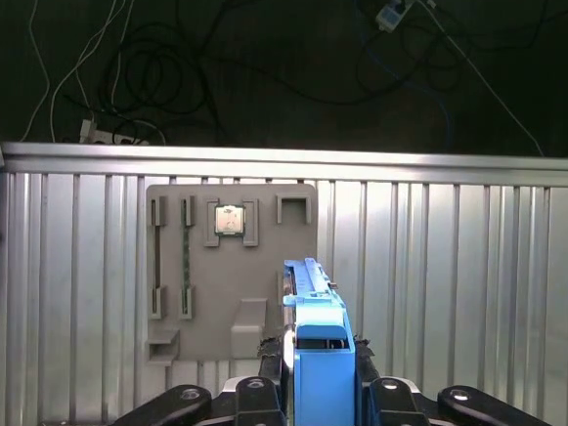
Query: What depth would a depth sensor at the camera report for the ribbed counter located at column 447, row 294? A rough figure will do. Spell it out.
Result: Nineteen inches.
Query: What is the range offset of pixel column 439, row 56 behind the disk located at column 314, row 298? A rough figure will do. Spell it out.
Result: Forty-four inches.
Query: Estimate the camera's range to pixel column 265, row 304. A rough figure will do. Spell it out.
Result: Eighteen inches.
Query: Give me the range from the camera to pixel column 440, row 95. A rough figure will do. Spell it out.
Result: Fifty-one inches.
